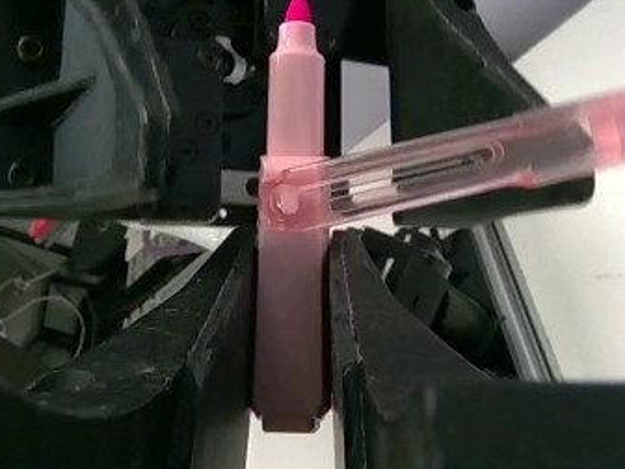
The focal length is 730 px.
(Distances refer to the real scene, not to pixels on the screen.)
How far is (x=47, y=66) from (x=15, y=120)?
0.050 ft

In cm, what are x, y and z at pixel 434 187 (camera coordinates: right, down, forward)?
(2.2, -0.9, 13.1)

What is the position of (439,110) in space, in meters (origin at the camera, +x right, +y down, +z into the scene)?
(0.034, -0.033, 0.190)

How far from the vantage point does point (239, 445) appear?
0.107 m

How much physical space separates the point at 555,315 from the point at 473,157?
18.43 inches

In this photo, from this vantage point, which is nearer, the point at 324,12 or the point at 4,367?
the point at 324,12

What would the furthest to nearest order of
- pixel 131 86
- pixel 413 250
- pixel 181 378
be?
pixel 413 250 > pixel 131 86 > pixel 181 378

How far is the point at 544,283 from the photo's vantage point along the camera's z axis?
1.913ft

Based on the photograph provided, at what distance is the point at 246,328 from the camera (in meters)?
0.115

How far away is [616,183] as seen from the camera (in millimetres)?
569

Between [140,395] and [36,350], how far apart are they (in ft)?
9.223

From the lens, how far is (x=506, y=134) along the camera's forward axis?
129 mm

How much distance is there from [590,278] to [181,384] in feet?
1.735

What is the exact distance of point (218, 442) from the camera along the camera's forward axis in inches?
3.46

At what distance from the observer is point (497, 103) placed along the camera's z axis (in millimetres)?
169

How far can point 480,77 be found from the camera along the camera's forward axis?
174 millimetres

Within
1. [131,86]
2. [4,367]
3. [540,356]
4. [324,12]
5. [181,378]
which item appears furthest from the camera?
[4,367]

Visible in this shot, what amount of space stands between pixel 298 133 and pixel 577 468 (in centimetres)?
10.2

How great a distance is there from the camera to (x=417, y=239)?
53.4cm

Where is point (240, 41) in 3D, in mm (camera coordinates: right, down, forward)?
(-22, -58, 215)

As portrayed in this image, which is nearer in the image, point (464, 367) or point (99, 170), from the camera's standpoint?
point (464, 367)

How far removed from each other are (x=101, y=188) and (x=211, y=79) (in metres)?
0.077

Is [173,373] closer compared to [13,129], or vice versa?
[173,373]
